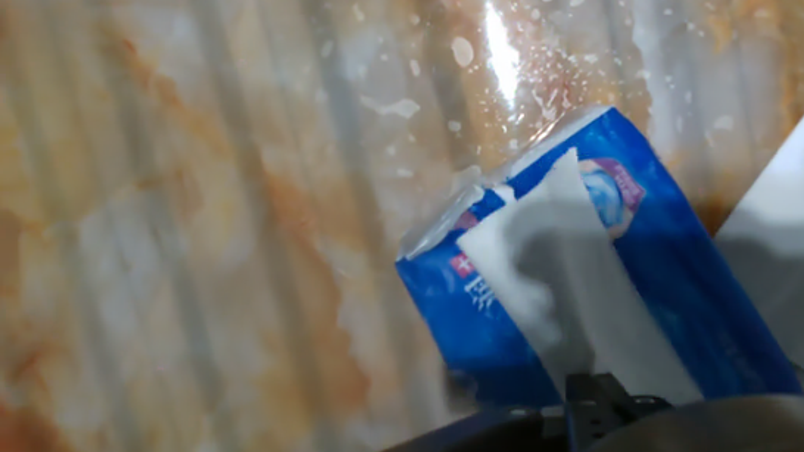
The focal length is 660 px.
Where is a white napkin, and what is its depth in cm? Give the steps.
Pixel: (538, 248)
Endpoints: (522, 332), (627, 278)
Apparent span = √((627 - 522)² + (332 - 278)²) = 118 px
Actual span ≈ 3.9 cm
Distance = focal length × actual span / apparent span = 660 × 3.9 / 118 = 21.8 cm
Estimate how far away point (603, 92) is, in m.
0.268
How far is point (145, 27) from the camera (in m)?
0.276
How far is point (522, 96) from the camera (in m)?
0.270
